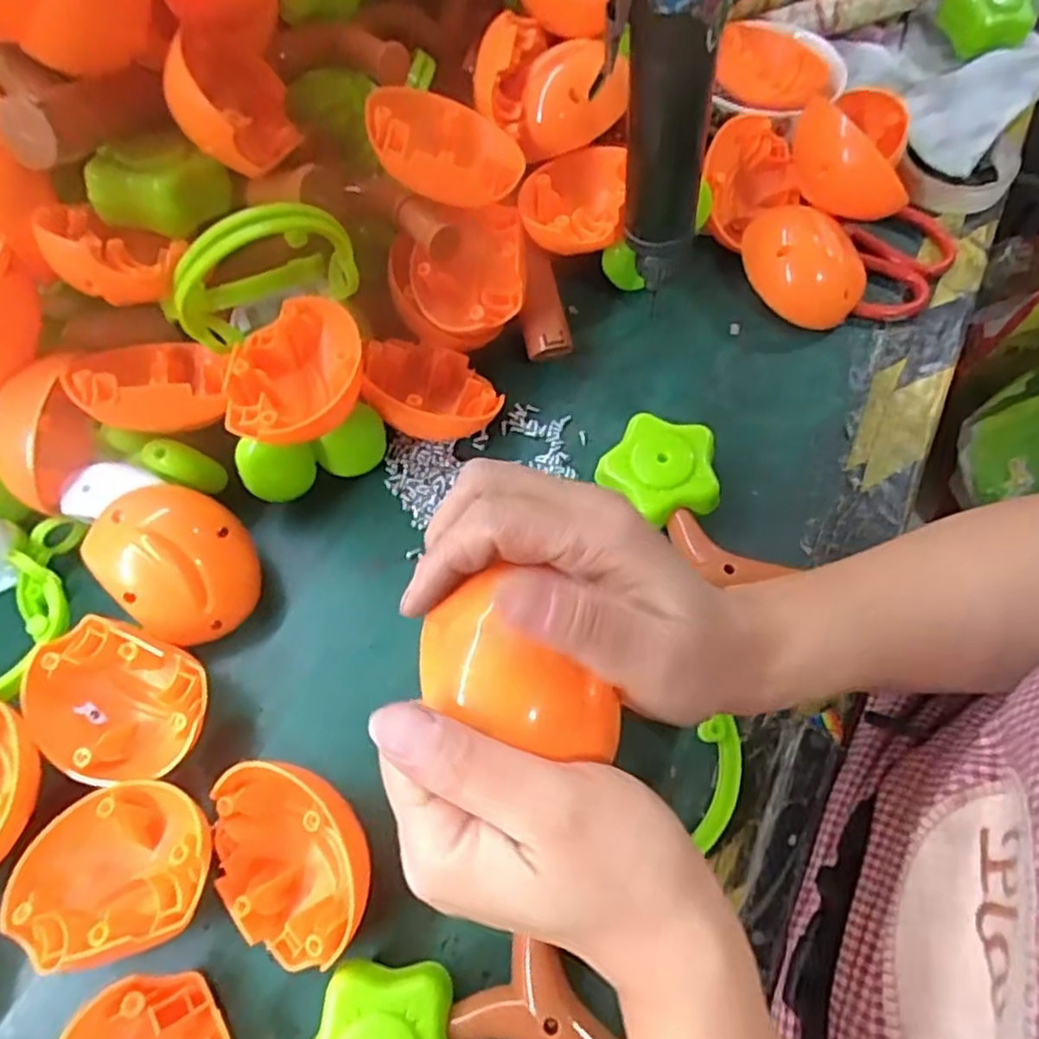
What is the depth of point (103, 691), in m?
0.335
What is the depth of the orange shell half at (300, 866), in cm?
32.4
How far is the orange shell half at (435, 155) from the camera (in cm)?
40.4
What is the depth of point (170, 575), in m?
0.353
